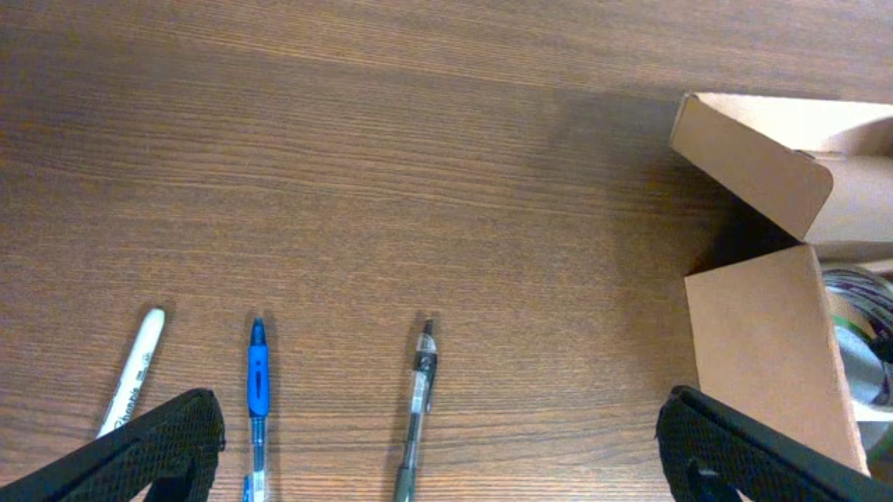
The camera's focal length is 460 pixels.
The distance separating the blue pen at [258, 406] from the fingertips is 20.5 centimeters.
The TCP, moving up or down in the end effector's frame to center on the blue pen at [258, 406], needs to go 12.2 centimeters down.
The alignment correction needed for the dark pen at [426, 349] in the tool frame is 1.3 centimeters to the left and 10.9 centimeters down.
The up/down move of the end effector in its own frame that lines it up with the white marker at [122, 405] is 11.5 centimeters down.
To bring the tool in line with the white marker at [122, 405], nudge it left.
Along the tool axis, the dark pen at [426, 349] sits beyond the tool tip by 16.0 centimeters.
